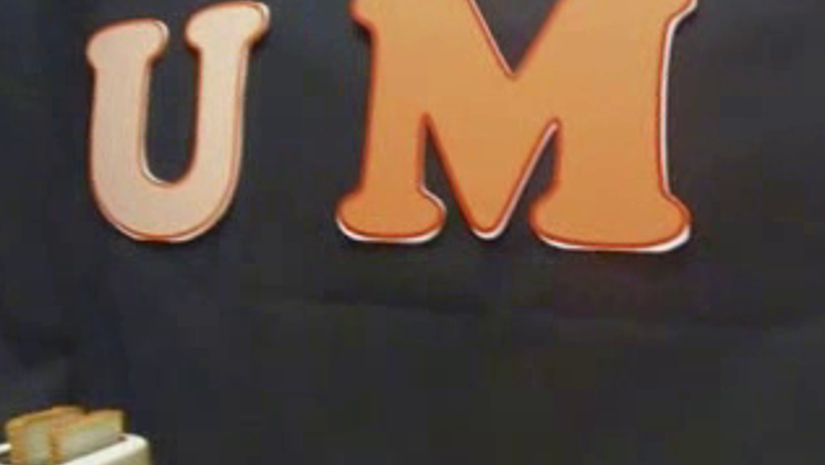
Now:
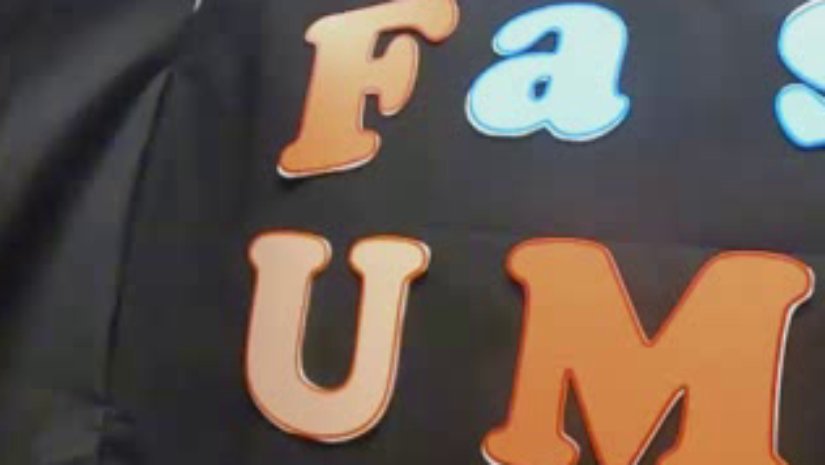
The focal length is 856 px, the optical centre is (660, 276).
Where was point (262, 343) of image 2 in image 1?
[104, 146]
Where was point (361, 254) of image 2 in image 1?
[198, 28]
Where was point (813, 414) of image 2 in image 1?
[706, 142]
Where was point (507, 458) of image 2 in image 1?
[365, 226]
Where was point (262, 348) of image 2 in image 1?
[104, 152]
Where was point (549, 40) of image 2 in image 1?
out of view
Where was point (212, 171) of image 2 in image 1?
out of view
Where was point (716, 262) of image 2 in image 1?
out of view
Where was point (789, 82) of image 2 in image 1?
out of view
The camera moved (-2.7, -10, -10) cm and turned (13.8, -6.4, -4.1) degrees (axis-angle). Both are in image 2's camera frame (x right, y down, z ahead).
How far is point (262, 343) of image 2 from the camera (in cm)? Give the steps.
Same point in image 1: (104, 146)
Lens distortion: too large to triangulate
Depth ≈ 104.9 cm
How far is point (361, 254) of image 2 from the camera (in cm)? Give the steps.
Same point in image 1: (198, 28)
Lens distortion: too large to triangulate
Depth ≈ 104.2 cm
